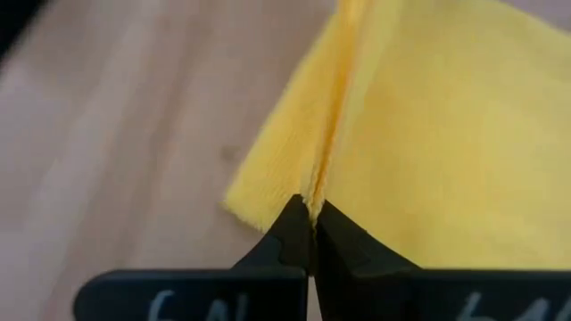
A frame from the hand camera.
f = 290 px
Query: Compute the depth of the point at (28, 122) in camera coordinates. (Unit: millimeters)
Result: Estimated at 141 millimeters.
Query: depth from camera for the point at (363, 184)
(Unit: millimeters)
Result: Looks like 149 millimeters.
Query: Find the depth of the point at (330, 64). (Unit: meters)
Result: Depth: 0.173 meters.
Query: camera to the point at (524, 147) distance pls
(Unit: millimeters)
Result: 165 millimeters or so.
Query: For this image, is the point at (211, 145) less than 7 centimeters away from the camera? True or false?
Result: false
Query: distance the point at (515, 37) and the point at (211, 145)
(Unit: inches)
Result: Looks like 8.2 inches.
